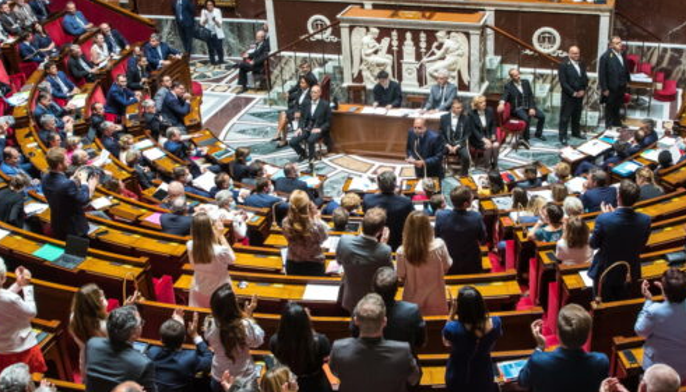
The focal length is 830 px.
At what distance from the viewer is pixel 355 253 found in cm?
533

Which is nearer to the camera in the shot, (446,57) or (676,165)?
(676,165)

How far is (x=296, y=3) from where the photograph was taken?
1524 centimetres

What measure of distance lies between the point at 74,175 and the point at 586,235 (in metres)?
4.72

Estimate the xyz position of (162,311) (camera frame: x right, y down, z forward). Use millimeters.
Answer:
(-1252, 806, 5866)

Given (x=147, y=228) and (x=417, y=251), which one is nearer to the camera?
(x=417, y=251)

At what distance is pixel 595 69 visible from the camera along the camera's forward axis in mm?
13725

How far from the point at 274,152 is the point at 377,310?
8950 millimetres

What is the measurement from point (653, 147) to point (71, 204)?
6612mm

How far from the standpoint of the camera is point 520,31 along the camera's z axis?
14.1 metres

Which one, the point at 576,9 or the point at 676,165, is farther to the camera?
the point at 576,9

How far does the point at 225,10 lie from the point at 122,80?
18.7 ft

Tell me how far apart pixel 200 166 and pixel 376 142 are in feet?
9.91

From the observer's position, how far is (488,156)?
11.5 metres

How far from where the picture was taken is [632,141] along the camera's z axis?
10.1m

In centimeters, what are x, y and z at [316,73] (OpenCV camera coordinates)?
(-48, -224, 1509)

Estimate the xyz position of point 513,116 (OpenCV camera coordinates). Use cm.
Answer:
(256, -120, 1238)

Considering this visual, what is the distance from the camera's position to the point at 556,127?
13160mm

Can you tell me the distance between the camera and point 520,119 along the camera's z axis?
40.4 ft

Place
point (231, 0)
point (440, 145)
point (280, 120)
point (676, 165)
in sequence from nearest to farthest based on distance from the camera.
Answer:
point (676, 165), point (440, 145), point (280, 120), point (231, 0)

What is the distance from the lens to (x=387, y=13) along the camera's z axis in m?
13.9

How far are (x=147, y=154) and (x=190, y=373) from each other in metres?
6.00

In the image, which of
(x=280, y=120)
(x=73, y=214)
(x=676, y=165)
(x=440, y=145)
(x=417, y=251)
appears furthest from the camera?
(x=280, y=120)
